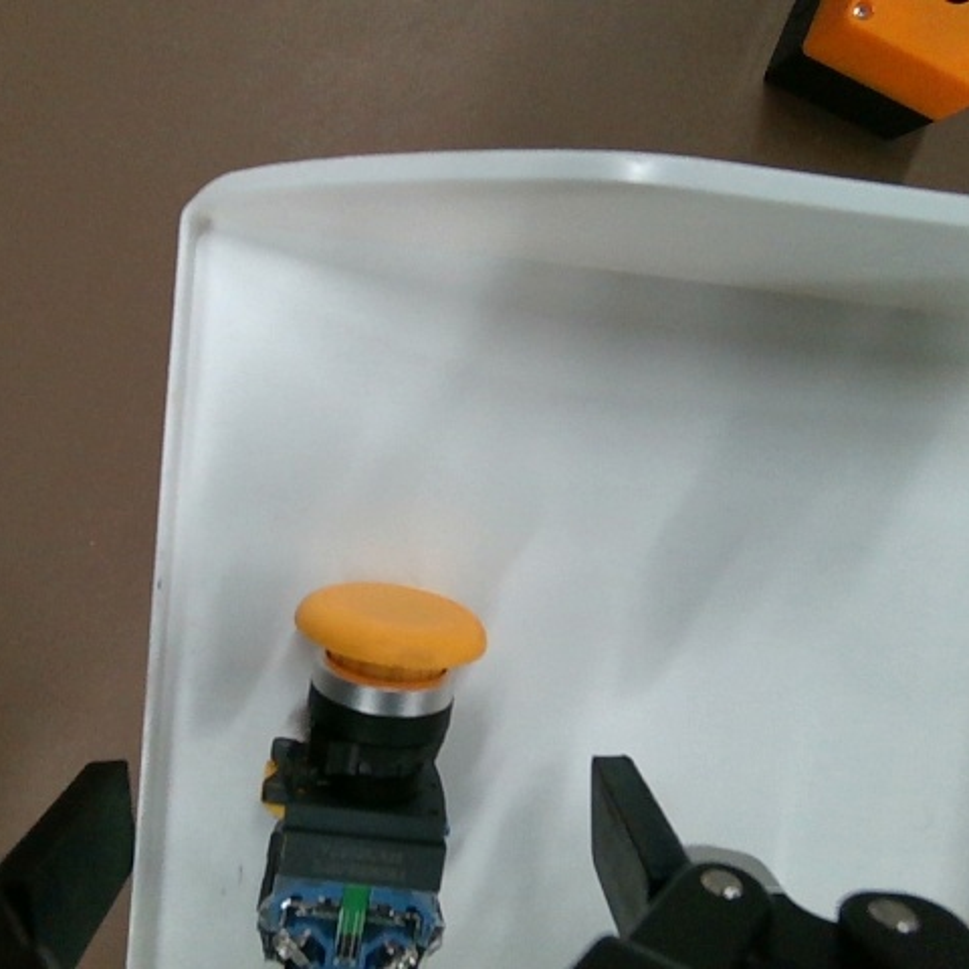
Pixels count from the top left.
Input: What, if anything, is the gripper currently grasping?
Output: The gripper is not grasping anything, as its fingers are open.
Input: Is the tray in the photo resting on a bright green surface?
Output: No, the surface beneath the tray is brown.
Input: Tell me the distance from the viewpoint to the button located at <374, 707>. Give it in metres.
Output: Maybe 0.154m.
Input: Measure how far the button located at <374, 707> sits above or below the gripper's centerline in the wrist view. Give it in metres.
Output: Looks like 0.017m up.
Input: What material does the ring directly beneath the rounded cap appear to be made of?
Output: Silver-coloured metal
